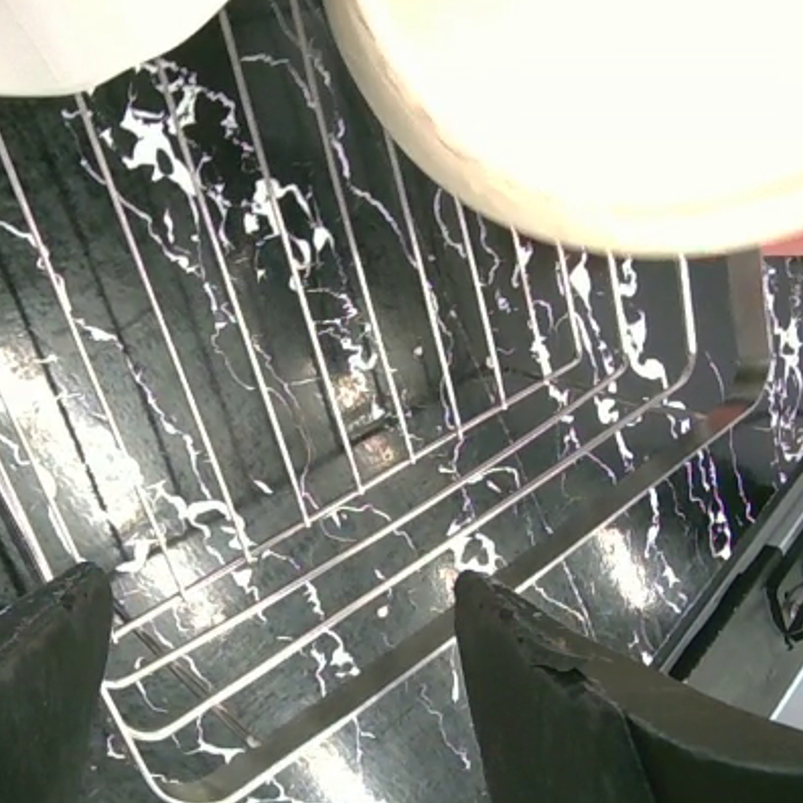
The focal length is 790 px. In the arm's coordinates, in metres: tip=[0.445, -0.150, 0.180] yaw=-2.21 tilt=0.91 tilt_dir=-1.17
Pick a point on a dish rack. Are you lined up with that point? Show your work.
Dish rack: pixel (266, 542)
Where the gripper would land if lowered vertically: (40, 487)
Gap right in the image ≈ 0.096 m
Gap up in the image ≈ -0.029 m
Image right, in the arm's axes = (cos(yaw), sin(yaw)) = (cos(-2.21), sin(-2.21)) = (-0.597, -0.803)
Image up, in the arm's axes = (-sin(yaw), cos(yaw)) = (0.803, -0.597)
Move = gap right × image right + gap up × image up = 0.096 × (-0.597, -0.803) + (-0.029) × (0.803, -0.597) = (-0.081, -0.060) m
New position = tip + move = (0.445, -0.150) + (-0.081, -0.060) = (0.364, -0.210) m
Length of the move = √((-0.081)² + (-0.060)²) = 0.101 m
Lined up (within 0.02 m)? 0.101 ≥ 0.02, so no
